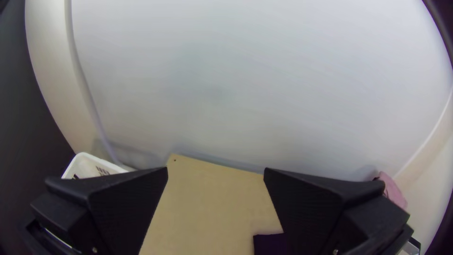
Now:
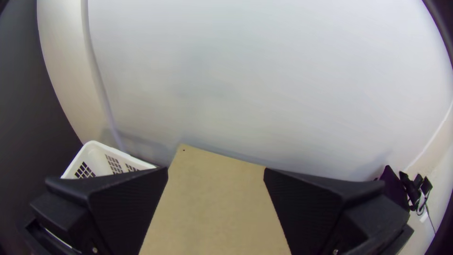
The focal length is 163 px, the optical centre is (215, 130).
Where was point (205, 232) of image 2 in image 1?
[200, 245]
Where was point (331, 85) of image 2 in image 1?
[329, 87]
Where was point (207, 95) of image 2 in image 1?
[197, 102]
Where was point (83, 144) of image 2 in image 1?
[75, 154]
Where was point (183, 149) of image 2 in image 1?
[174, 160]
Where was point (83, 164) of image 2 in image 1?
[74, 176]
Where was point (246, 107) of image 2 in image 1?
[239, 113]
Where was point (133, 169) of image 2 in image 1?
hidden
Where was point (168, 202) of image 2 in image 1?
[161, 215]
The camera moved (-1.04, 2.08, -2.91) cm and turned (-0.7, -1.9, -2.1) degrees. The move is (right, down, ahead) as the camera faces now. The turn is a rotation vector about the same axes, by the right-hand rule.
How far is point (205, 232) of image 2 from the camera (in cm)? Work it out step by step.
Same point in image 1: (200, 245)
Lens distortion: too large to triangulate
Depth by eye: about 41.7 cm
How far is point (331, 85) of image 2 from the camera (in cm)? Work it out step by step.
Same point in image 1: (329, 87)
Lens distortion: too large to triangulate
Depth by eye: about 38.2 cm
